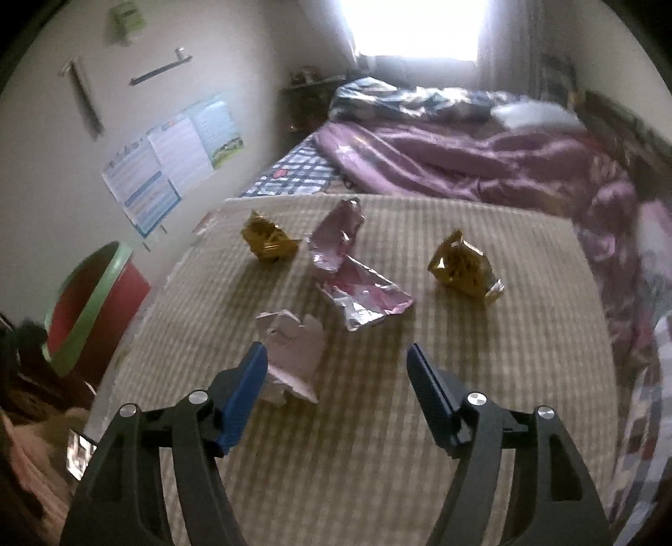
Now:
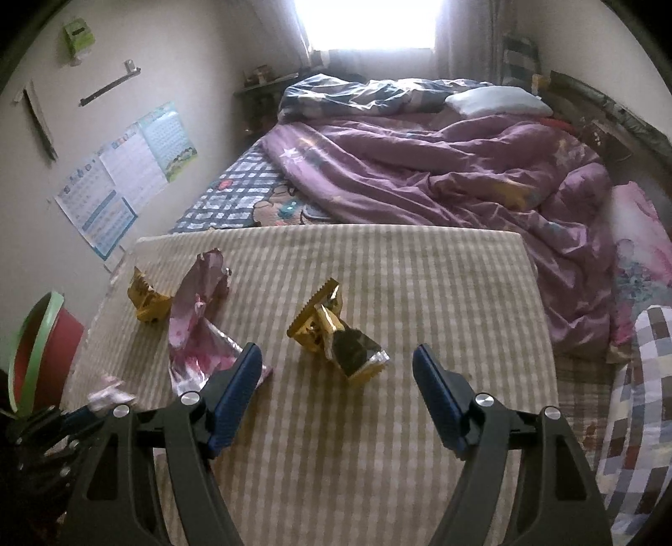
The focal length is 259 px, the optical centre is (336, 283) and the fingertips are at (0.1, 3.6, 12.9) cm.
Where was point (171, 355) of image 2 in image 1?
[320, 279]
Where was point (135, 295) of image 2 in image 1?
[253, 235]
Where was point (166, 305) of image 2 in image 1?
[289, 247]
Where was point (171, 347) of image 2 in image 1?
[323, 271]
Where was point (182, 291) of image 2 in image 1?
[319, 230]
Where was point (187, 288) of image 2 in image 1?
[326, 227]
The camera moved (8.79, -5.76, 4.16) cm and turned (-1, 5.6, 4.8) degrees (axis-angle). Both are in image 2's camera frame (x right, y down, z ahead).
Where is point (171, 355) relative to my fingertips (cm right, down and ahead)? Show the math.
In image 1: (320, 279)
Lens distortion: too large to triangulate
Depth: about 15.5 cm
Right of the camera: about -12.0 cm
Down from the camera: about 5.2 cm
From the fingertips = (right, down, depth) - fingertips = (-12.0, 5.2, 15.5) - (0.1, 3.6, 12.9) = (-12.1, 1.6, 2.6) cm
Would the fingertips close on that exact spot? no
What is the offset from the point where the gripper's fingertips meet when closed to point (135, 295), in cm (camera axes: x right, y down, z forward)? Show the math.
In image 1: (253, 235)
Lens distortion: too large to triangulate
Depth: about 20.4 cm
Right of the camera: about -20.4 cm
Down from the camera: about 1.2 cm
From the fingertips = (right, down, depth) - fingertips = (-20.4, 1.2, 20.4) - (0.1, 3.6, 12.9) = (-20.5, -2.4, 7.5) cm
Would the fingertips close on that exact spot? no
